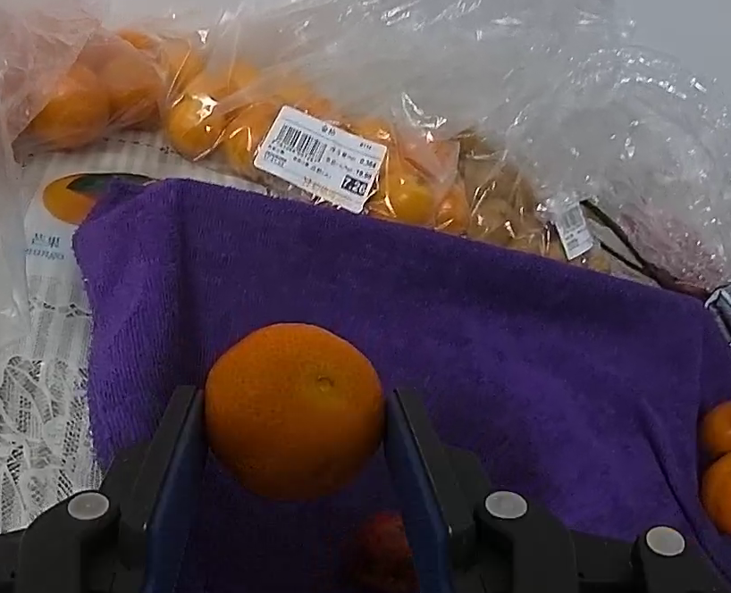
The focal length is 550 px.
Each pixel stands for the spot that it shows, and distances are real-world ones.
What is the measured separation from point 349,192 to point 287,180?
31mm

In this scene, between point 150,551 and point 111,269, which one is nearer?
point 150,551

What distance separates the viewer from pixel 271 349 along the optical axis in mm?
113

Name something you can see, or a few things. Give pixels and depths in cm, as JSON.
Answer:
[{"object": "small red fruit", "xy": [380, 551], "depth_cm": 13.4}, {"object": "purple towel", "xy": [481, 338], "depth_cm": 24.3}]

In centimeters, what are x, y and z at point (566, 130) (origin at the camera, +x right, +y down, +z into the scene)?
(13.7, -10.8, 34.1)

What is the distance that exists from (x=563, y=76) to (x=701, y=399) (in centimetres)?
22.5

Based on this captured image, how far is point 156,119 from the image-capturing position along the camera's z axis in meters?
0.253

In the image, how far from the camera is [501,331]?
25.1 cm

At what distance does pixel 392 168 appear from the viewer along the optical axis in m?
0.269

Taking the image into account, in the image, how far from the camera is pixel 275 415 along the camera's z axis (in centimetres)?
10.6

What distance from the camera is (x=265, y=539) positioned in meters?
0.139

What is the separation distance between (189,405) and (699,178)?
46.1 cm

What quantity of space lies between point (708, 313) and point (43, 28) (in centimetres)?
39.2

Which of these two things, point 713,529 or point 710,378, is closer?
point 713,529

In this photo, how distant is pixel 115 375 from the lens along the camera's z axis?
0.400ft

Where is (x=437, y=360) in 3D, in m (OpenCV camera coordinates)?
(0.029, 0.026, 0.222)

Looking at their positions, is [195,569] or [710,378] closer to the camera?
[195,569]

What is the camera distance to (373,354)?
8.21 inches
